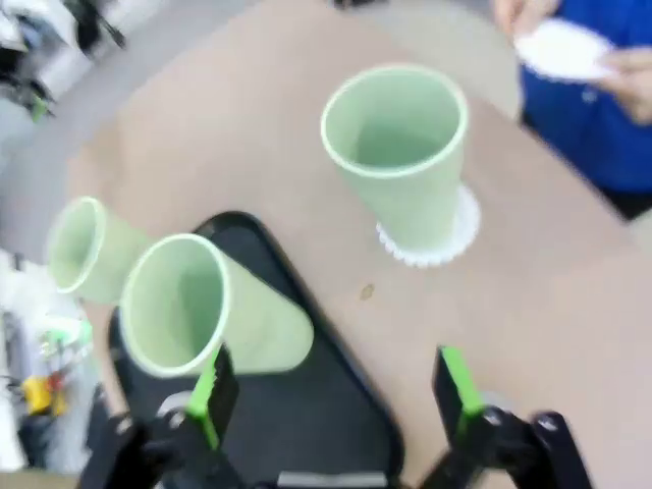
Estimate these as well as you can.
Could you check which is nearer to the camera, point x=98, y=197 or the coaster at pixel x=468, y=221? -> coaster at pixel x=468, y=221
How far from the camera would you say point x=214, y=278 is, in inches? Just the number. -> 10.6
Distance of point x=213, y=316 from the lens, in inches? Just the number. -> 11.6
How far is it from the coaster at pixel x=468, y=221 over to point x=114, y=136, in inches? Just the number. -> 24.6
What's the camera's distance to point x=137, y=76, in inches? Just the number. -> 92.5
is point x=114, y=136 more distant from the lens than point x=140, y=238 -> yes
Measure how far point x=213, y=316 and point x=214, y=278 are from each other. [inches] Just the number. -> 1.7
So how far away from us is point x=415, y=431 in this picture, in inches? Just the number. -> 11.2
